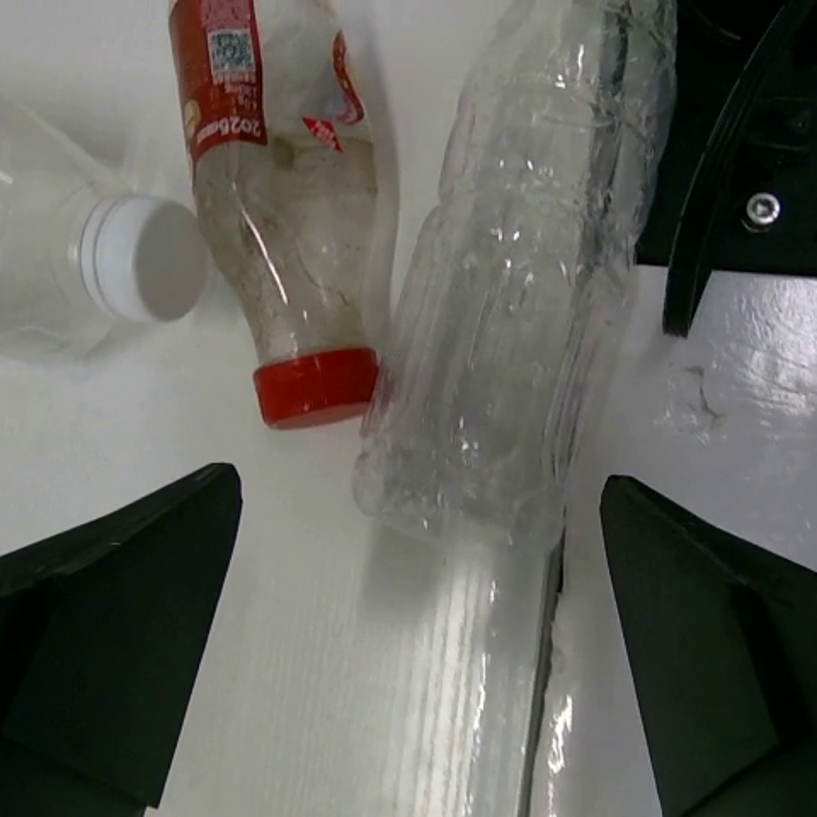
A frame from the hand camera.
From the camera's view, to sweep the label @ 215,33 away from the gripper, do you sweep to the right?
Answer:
no
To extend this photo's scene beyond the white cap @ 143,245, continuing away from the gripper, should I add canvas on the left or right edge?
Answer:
left
